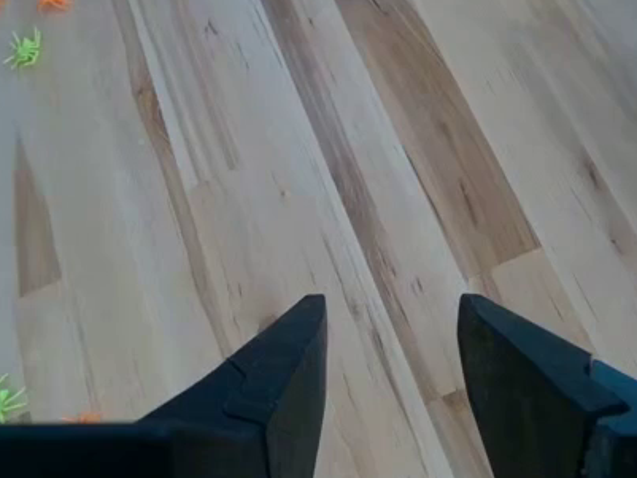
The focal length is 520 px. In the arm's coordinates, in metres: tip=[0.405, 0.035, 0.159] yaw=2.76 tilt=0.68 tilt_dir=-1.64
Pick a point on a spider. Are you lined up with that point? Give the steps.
Spider: pixel (0, 402)
Going straight down, the gripper lands at: (450, 353)
Gap right in the image ~ -0.270 m
Gap up in the image ~ -0.028 m
Image right, in the arm's axes = (cos(yaw), sin(yaw)) = (cos(2.76), sin(2.76)) = (-0.928, 0.372)
Image up, in the arm's axes = (-sin(yaw), cos(yaw)) = (-0.372, -0.928)
Move = gap right * image right + gap up * image up = -0.270 * (-0.928, 0.372) + (-0.028) * (-0.372, -0.928) = (0.261, -0.074) m
New position = tip + move = (0.405, 0.035) + (0.261, -0.074) = (0.666, -0.039) m
Distance to move = sqrt(0.261**2 + (-0.074)**2) = 0.271 m
Lined up (within 0.02 m)? 0.271 >= 0.02, so no
